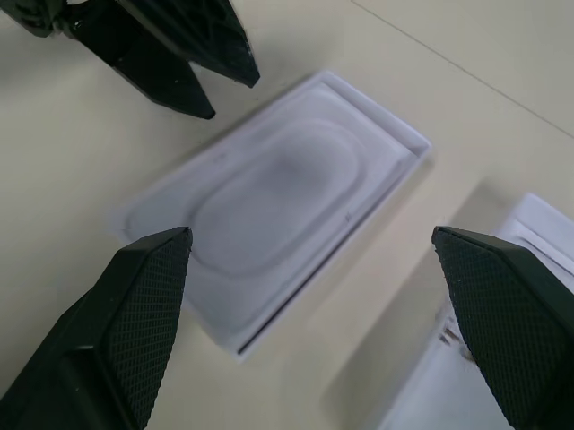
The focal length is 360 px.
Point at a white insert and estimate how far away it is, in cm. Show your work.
Pixel: (270, 199)
Edges: (216, 143), (332, 251)
Size in the image = sqrt((332 - 216)^2 + (251 - 143)^2) = 158 px
Physical size ≈ 9.6 cm
Depth = focal length * physical size / size in the image = 360 * 9.6 / 158 = 21.9 cm
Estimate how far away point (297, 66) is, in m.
0.254
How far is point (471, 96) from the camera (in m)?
0.262
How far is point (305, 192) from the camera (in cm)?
20.6
